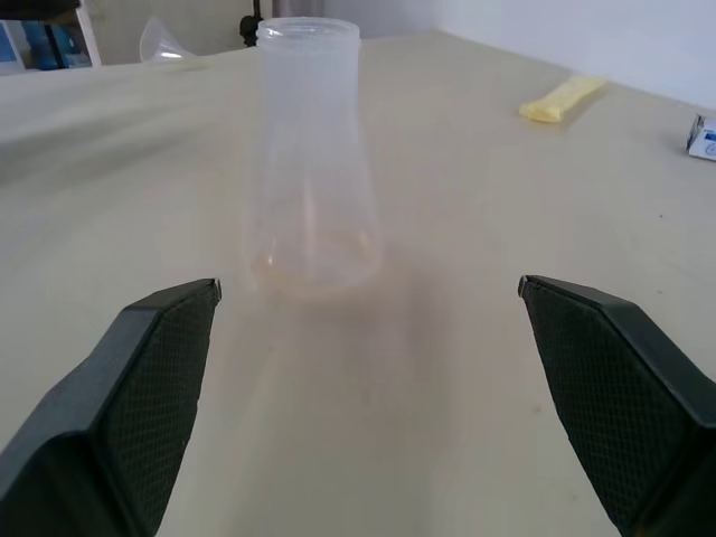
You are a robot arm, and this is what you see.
In camera coordinates, the point at (553, 119) has a depth of 503 mm.
The segment joining the point at (408, 281) and the point at (274, 314) has a length of 82 mm.
Looking through the camera, the point at (408, 281) is about 267 mm away.
In the real scene, the point at (601, 429) and the point at (553, 119) are separated by 508 mm, point to point.
From where the picture was taken, the point at (274, 314) is about 239 mm away.
Judging by eye, the point at (653, 411) is 61 mm from the camera.
